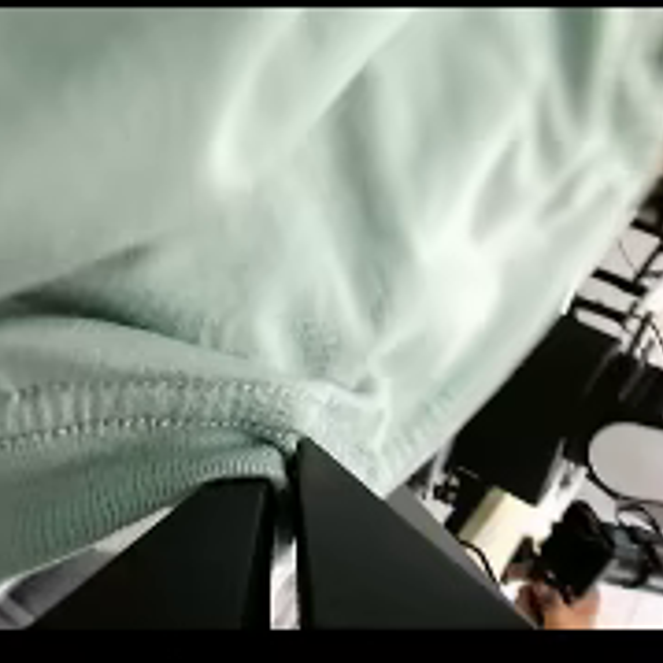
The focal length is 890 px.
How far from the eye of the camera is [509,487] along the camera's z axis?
640 millimetres

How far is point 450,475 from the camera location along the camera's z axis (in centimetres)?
69.2

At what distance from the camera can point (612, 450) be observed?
57.4 centimetres

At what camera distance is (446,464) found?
66.5 cm

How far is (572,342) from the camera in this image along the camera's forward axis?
23.28 inches

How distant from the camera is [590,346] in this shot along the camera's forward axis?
589 mm

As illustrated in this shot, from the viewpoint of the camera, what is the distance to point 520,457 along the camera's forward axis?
61.7cm

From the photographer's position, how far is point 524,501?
2.100 ft

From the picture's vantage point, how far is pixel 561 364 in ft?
1.91
